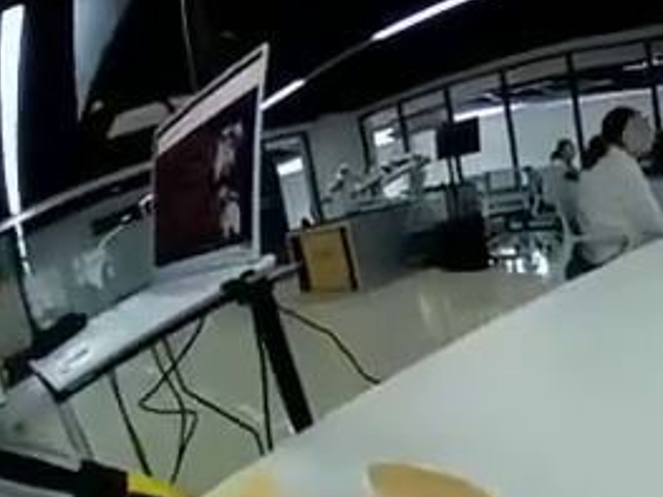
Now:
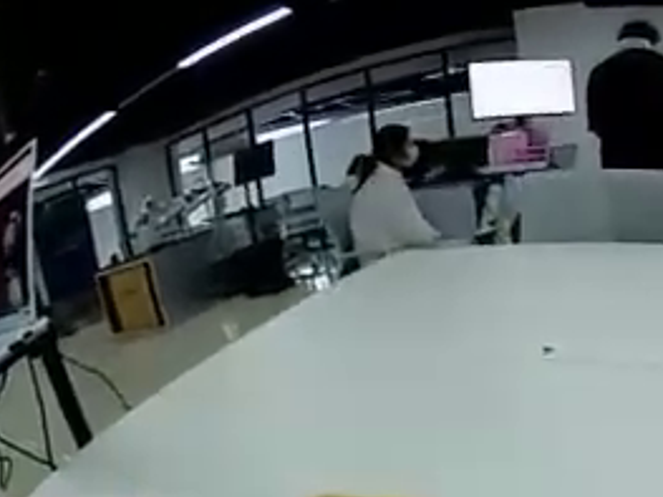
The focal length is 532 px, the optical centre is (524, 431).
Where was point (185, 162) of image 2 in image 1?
[381, 135]
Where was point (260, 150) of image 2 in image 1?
[462, 127]
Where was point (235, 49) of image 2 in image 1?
[434, 23]
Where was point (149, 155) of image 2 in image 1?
[343, 125]
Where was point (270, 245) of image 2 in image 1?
[470, 223]
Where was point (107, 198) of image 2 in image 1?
[297, 163]
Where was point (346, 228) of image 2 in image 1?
[576, 210]
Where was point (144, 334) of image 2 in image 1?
[335, 296]
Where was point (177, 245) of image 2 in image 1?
[374, 214]
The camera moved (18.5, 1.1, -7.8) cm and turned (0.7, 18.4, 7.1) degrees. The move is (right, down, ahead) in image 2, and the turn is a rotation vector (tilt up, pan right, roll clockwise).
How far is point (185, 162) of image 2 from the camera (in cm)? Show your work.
Same point in image 1: (381, 135)
Lens distortion: too large to triangulate
Estimated depth ~ 418.7 cm
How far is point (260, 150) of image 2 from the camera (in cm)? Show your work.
Same point in image 1: (462, 127)
Lens distortion: too large to triangulate
Estimated depth ~ 325.3 cm
